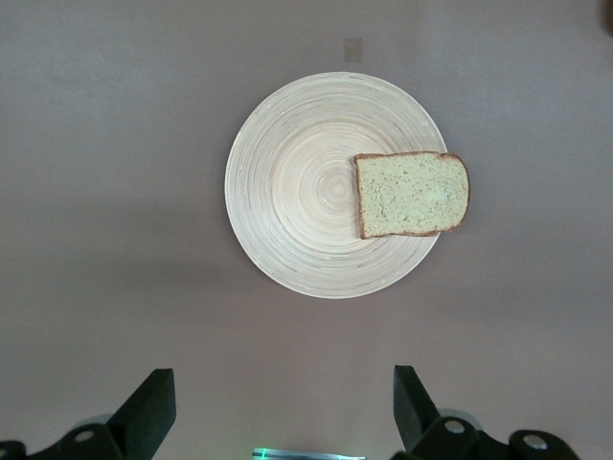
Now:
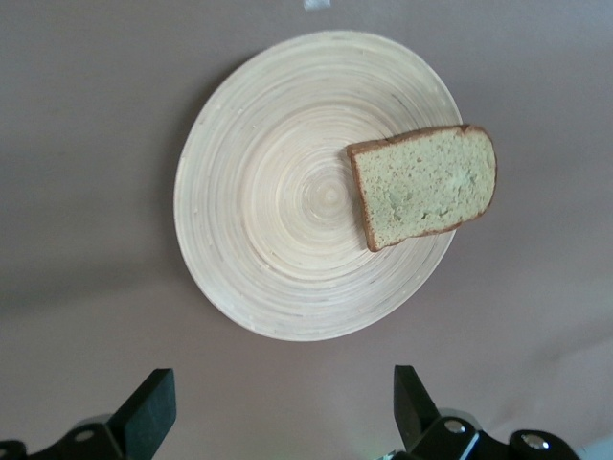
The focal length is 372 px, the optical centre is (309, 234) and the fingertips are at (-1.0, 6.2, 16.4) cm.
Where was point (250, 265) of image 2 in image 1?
[269, 220]
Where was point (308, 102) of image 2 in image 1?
[331, 117]
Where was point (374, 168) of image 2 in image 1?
[371, 171]
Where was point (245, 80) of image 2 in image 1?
[288, 93]
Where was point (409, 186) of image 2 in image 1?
[395, 191]
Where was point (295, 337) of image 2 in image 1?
[286, 284]
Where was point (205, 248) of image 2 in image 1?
[241, 195]
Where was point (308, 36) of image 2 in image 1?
[332, 73]
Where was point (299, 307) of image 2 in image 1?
[296, 264]
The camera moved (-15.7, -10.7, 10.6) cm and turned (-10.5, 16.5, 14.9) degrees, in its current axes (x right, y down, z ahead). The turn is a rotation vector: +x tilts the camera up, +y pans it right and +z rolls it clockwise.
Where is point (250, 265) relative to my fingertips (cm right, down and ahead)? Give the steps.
Match in image 1: (269, 220)
Lens distortion: small
With the camera's turn undone = (269, 220) rotated by (10.5, -16.5, -14.9) degrees = (141, 174)
Disparity in x = 141 - 250 = -109 px
Pixels from centre = 141 - 309 = -168 px
Depth = (focal length * move right - pixels from centre * move ahead) / disparity = (372 * (-15.7) - (-168) * 10.6) / (-109) = (-5840.4 - (-1780.8)) / (-109) = -4059.6 / (-109) = 37.2 cm
Right of the camera = (x - centre x) * depth / focal length = (250 - 309) * 37.2 / 372 = -5.9 cm
Down from the camera = (y - centre y) * depth / focal length = (265 - 234) * 37.2 / 372 = 3.1 cm
From the fingertips = (right, down, depth) - fingertips = (-5.9, 3.1, 37.2) - (-1.0, 6.2, 16.4) = (-4.9, -3.1, 20.8) cm
Between the fingers? no
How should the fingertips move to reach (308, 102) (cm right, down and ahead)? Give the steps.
Match in image 1: (331, 117)
Lens distortion: small
With the camera's turn undone = (331, 117) rotated by (10.5, -16.5, -14.9) degrees = (176, 43)
Disparity in x = 176 - 308 = -132 px
Pixels from centre = 176 - 309 = -133 px
Depth = (focal length * move right - pixels from centre * move ahead) / disparity = (372 * (-15.7) - (-133) * 10.6) / (-132) = (-5840.4 - (-1409.8)) / (-132) = -4430.6 / (-132) = 33.6 cm
Right of the camera = (x - centre x) * depth / focal length = (308 - 309) * 33.6 / 372 = -0.1 cm
Down from the camera = (y - centre y) * depth / focal length = (102 - 234) * 33.6 / 372 = -11.9 cm
From the fingertips = (right, down, depth) - fingertips = (-0.1, -11.9, 33.6) - (-1.0, 6.2, 16.4) = (0.9, -18.1, 17.2) cm
Between the fingers? no
